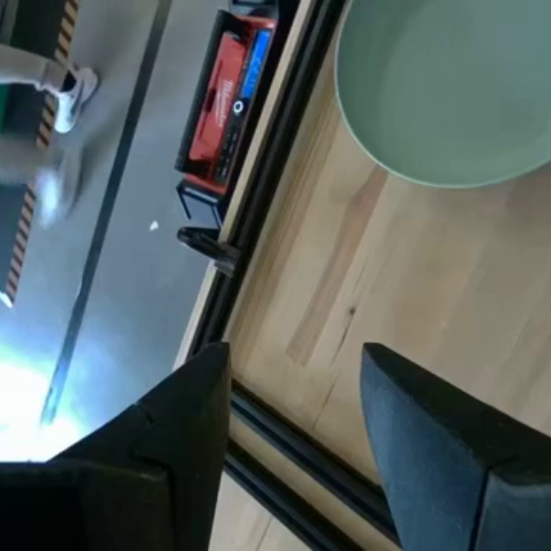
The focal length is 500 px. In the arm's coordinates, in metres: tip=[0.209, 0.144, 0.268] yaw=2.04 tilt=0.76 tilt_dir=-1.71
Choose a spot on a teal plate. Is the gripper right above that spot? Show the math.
Teal plate: pixel (479, 81)
Spot straight below the gripper: (531, 326)
Error right in the image ≈ -0.026 m
Error up in the image ≈ 0.171 m
Image right, in the arm's axes = (cos(yaw), sin(yaw)) = (cos(2.04), sin(2.04)) = (-0.452, 0.892)
Image up, in the arm's axes = (-sin(yaw), cos(yaw)) = (-0.892, -0.452)
Move = error right × image right + error up × image up = -0.026 × (-0.452, 0.892) + 0.171 × (-0.892, -0.452) = (-0.141, -0.100) m
Target = tip + move = (0.209, 0.144) + (-0.141, -0.100) = (0.068, 0.044) m
Distance to move = √((-0.141)² + (-0.100)²) = 0.173 m
Lined up (within 0.02 m)? 0.173 ≥ 0.02, so no
